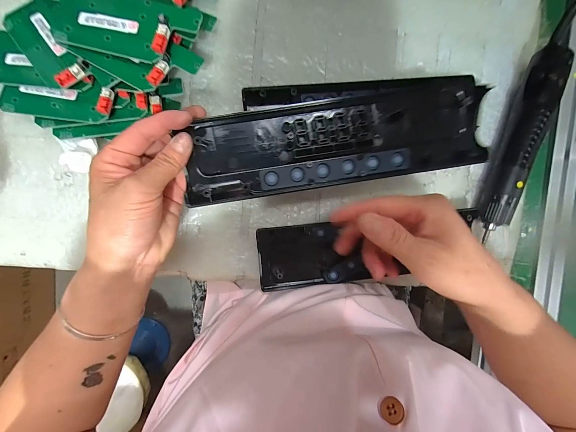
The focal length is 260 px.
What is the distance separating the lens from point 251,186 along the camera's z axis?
0.728ft

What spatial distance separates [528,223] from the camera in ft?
1.101

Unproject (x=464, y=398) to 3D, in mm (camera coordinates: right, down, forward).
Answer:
(93, 97, 139)

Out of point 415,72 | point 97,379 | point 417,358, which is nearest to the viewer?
point 417,358

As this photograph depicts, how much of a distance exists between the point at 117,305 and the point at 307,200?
196mm

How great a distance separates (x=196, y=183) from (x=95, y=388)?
0.627ft

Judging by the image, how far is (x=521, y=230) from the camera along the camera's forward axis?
1.094ft

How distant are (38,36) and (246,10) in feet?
0.621

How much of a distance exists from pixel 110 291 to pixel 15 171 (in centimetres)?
17.8

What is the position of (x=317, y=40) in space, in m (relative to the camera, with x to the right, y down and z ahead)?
(0.032, -0.188, 0.281)

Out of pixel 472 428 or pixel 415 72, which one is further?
pixel 415 72

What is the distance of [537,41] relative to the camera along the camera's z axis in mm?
312

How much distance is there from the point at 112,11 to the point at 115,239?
19.6 cm

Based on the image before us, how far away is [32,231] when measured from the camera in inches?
10.12

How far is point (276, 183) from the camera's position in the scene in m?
0.224

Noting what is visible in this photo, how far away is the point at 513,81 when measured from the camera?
30.7cm

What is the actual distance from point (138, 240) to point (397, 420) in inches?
7.32

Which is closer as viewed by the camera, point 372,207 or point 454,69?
point 372,207

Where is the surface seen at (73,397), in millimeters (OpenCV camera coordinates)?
(-170, 145, 209)

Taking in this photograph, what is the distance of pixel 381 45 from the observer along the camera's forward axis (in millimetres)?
292

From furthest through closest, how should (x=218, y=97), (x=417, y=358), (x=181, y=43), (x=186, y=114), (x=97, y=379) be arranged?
(x=218, y=97)
(x=181, y=43)
(x=97, y=379)
(x=186, y=114)
(x=417, y=358)

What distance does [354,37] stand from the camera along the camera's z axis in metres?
0.288

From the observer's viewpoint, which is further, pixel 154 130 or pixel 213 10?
pixel 213 10
